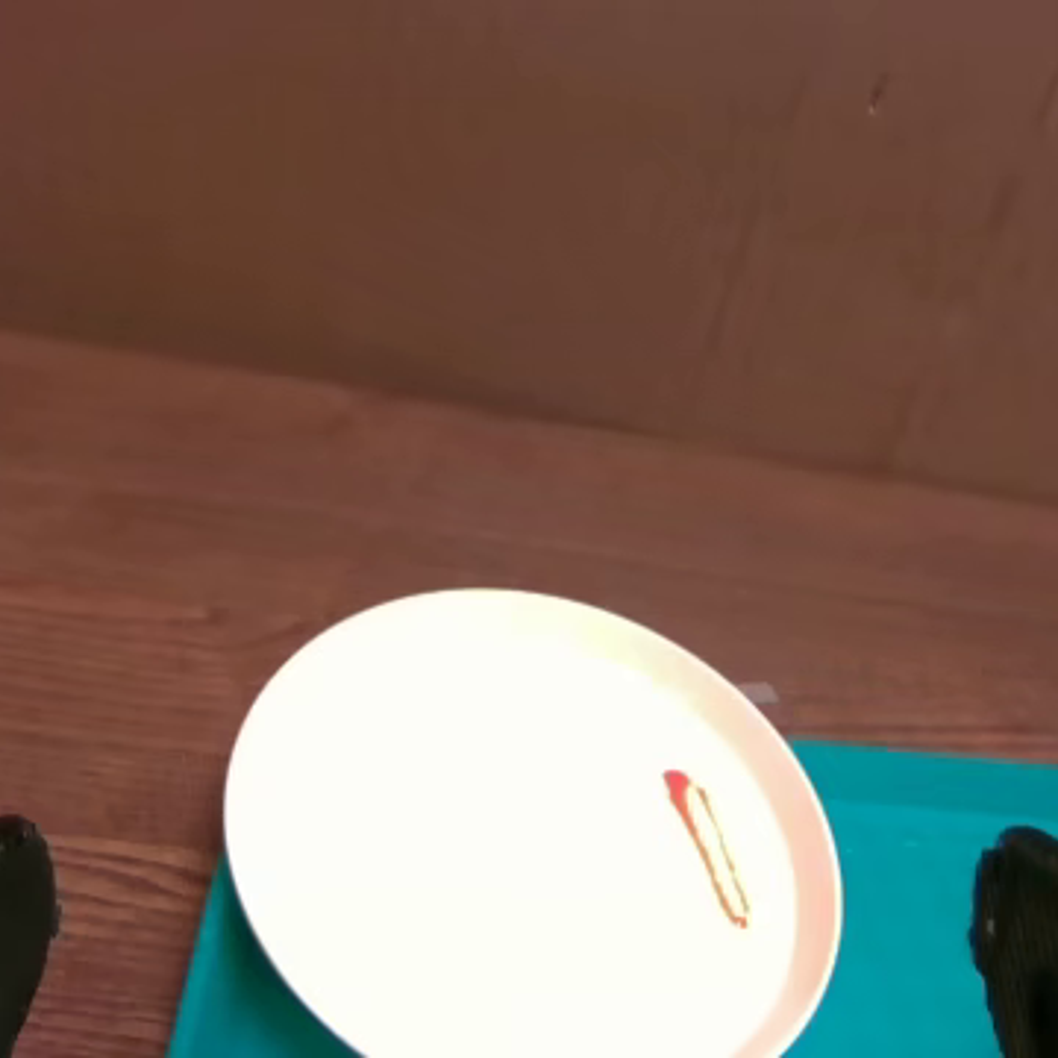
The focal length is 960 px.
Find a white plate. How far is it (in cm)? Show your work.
Position in the image: (495, 900)
Opposite edges: (227, 826), (824, 820)
Apparent size = √((824 - 227)² + (826 - 820)²) = 597 px
Physical size ≈ 18.2 cm
Distance = focal length × physical size / apparent size = 960 × 18.2 / 597 = 29.3 cm
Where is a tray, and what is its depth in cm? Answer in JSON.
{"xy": [918, 806], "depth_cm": 36.2}
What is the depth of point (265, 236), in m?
0.555
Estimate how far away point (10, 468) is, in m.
0.445
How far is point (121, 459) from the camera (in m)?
0.472
